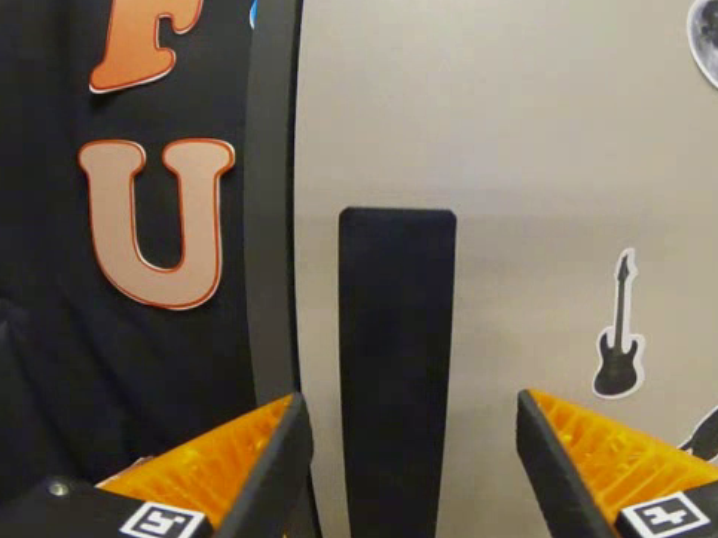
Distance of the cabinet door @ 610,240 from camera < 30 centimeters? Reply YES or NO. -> YES
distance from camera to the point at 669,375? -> 14.6 centimeters
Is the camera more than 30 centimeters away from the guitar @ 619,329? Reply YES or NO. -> NO
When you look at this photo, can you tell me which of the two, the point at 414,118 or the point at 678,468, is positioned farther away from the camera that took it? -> The point at 414,118
